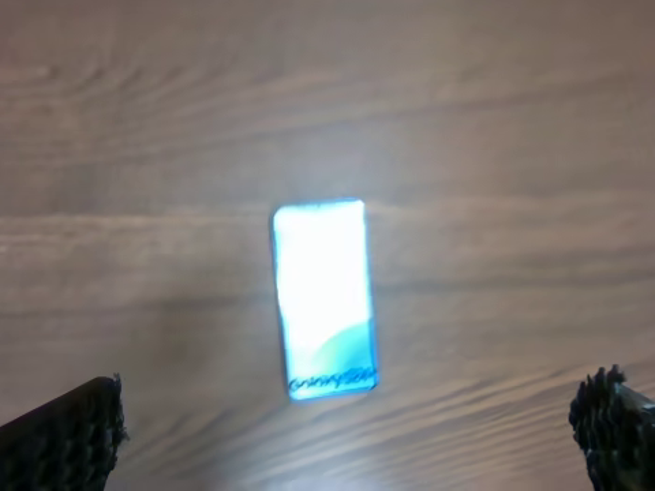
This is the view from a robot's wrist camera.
**Question:** How far is the phone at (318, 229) from where the picture was taken (inches)?
**Answer:** 14.8

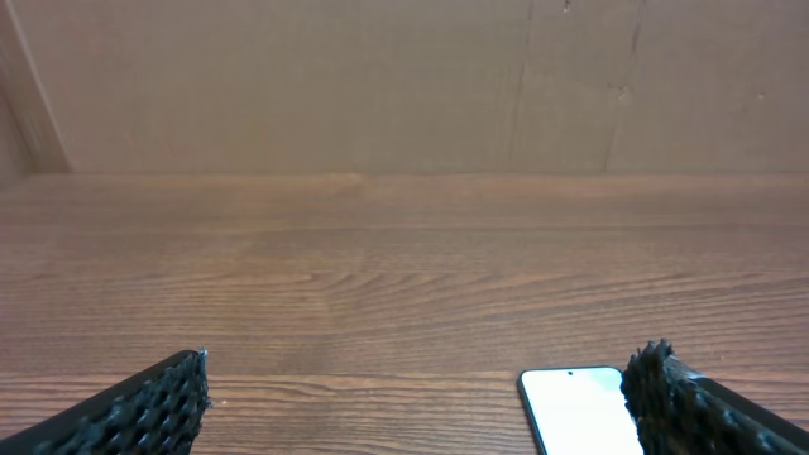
**Question:** How far is the phone from where the picture was taken (inches)?
**Answer:** 10.6

